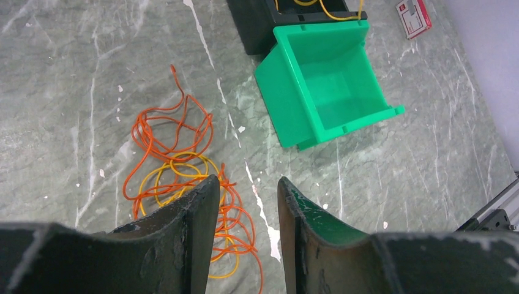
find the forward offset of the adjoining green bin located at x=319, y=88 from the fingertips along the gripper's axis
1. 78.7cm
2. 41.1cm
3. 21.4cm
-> 3
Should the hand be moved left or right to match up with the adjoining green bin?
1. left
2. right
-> 2
